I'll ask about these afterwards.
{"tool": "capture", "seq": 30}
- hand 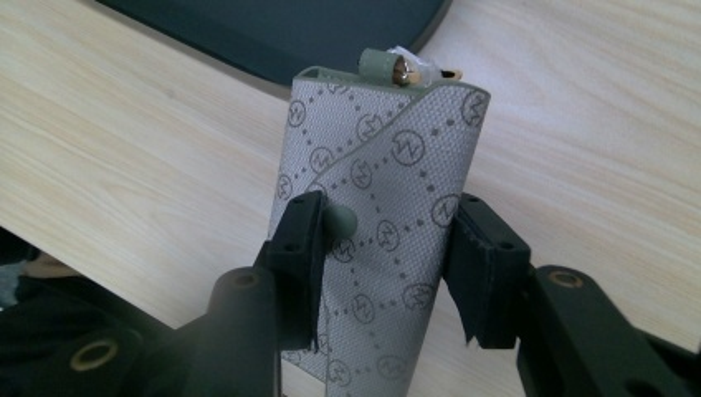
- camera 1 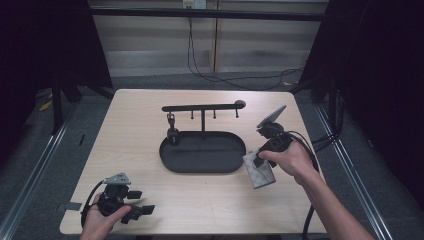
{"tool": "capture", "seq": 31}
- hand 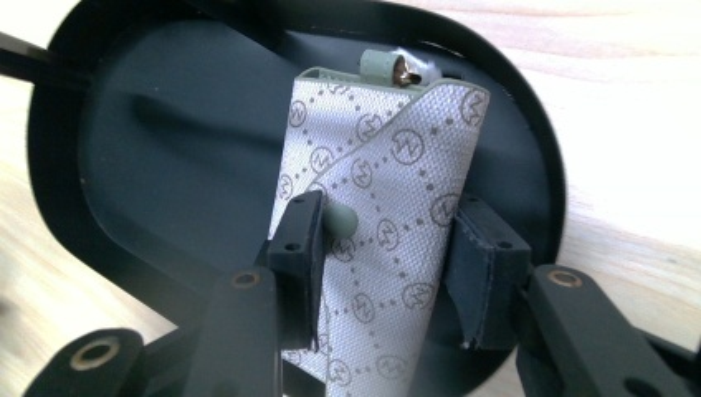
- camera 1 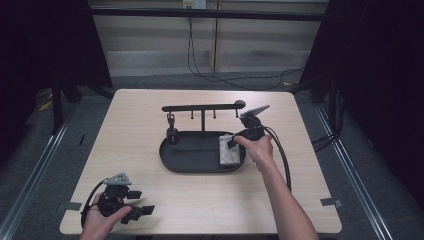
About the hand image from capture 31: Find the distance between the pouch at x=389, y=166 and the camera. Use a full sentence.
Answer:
The pouch at x=389, y=166 has a depth from the camera of 8.2 cm.
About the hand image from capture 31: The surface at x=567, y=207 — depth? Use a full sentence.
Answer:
The depth at the surface at x=567, y=207 is 12.8 cm.
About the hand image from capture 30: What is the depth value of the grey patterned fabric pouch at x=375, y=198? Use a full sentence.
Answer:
The range from the camera to the grey patterned fabric pouch at x=375, y=198 is 8.3 cm.
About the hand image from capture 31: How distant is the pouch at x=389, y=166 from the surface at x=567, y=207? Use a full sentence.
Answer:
The estimated distance from the pouch at x=389, y=166 to the surface at x=567, y=207 is 8.4 cm.
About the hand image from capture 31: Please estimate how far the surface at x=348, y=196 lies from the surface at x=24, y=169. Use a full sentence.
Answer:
As the crow flies, the surface at x=348, y=196 to the surface at x=24, y=169 is 31.5 cm.
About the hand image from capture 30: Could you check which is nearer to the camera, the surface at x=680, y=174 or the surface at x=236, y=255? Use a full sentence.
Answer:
Checking the surface at x=680, y=174 against the surface at x=236, y=255, the one with less depth is the surface at x=680, y=174.
